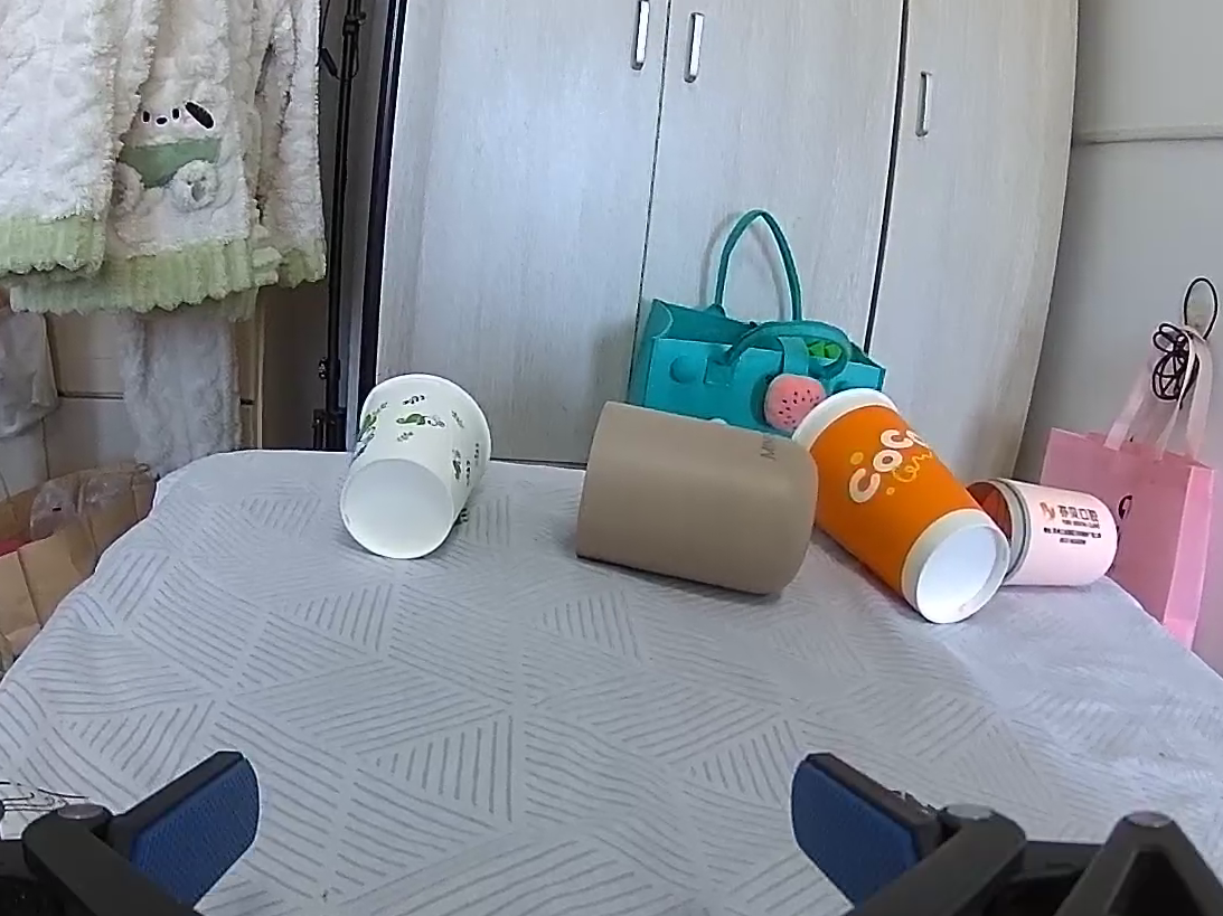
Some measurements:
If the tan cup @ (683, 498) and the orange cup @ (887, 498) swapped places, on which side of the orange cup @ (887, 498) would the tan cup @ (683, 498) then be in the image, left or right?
Right.
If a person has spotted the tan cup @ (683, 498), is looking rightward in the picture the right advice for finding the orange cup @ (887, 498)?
Yes.
